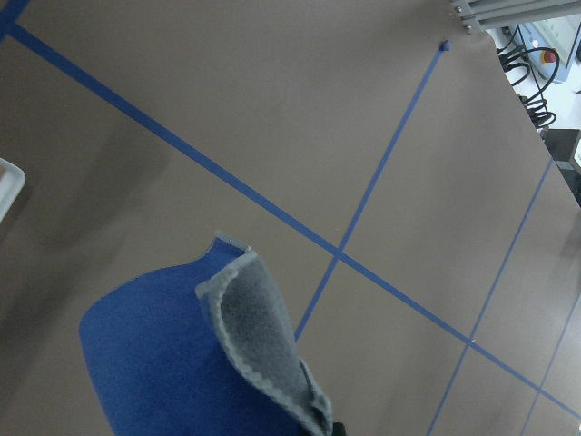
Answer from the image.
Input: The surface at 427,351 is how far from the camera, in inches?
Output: Looks like 27.4in.
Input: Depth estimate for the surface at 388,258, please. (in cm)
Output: It's about 59.8cm away.
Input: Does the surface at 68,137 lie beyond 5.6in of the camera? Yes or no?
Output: Yes
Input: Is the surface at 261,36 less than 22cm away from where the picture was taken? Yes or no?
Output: No
